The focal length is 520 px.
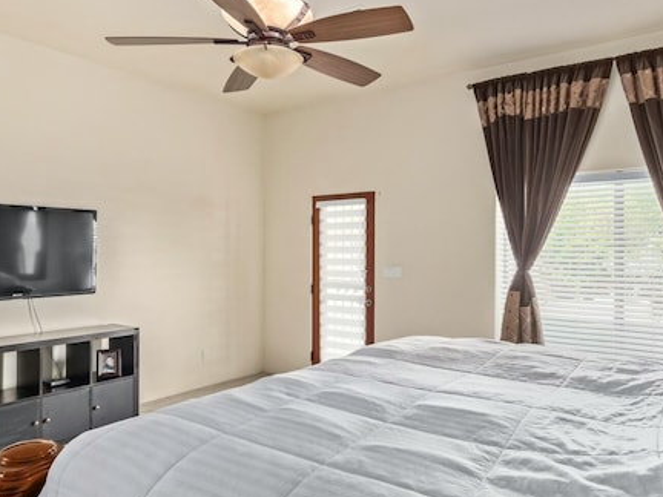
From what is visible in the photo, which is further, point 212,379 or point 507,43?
point 212,379

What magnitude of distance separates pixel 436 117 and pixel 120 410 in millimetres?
3504

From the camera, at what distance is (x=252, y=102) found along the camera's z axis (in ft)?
17.5

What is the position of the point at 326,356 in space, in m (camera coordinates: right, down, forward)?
(-0.05, 1.09, 5.30)

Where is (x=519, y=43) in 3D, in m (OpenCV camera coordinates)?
(1.38, -1.50, 3.75)

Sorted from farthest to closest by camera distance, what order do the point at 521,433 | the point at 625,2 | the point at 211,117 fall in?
1. the point at 211,117
2. the point at 625,2
3. the point at 521,433

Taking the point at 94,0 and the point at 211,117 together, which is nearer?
the point at 94,0

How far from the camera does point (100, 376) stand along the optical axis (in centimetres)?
401

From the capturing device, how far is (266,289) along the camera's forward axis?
5.78 metres

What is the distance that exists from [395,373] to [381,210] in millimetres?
2890

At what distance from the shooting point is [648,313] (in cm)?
358

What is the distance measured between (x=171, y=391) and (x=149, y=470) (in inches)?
150

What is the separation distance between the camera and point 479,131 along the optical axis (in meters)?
4.28

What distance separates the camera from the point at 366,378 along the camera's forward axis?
2.06 metres

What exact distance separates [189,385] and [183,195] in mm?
1799

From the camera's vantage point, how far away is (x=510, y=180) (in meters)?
4.03

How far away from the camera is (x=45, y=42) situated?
3.91m

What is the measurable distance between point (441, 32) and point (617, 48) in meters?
1.29

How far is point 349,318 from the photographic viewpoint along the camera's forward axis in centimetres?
513

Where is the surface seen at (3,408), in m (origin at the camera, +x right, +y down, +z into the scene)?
(-2.06, 1.01, 3.39)

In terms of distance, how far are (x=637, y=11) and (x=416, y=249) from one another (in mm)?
2383

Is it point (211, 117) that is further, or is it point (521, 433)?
point (211, 117)

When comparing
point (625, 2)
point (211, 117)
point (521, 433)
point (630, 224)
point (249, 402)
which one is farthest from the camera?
point (211, 117)
